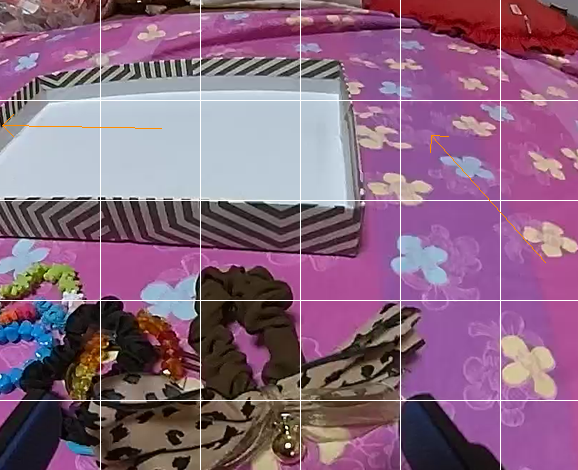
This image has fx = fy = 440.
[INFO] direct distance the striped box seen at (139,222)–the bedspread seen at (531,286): 9.2 inches
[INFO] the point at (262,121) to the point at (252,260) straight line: 6.3 inches
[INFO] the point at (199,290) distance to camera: 8.3 inches
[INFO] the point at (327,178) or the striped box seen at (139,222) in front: The striped box seen at (139,222)
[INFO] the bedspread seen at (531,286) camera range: 9.1 inches
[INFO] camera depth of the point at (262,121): 14.2 inches
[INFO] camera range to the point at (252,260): 9.6 inches
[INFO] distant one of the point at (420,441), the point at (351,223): The point at (351,223)
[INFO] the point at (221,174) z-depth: 12.0 inches
